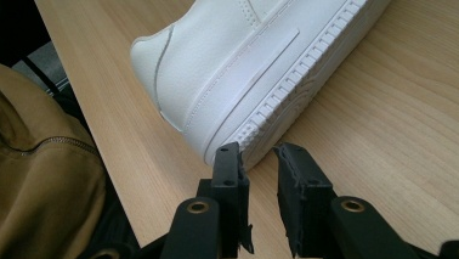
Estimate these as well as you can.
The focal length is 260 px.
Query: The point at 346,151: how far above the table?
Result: approximately 0.0 centimeters
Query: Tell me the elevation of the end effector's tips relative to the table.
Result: approximately 7.6 centimeters
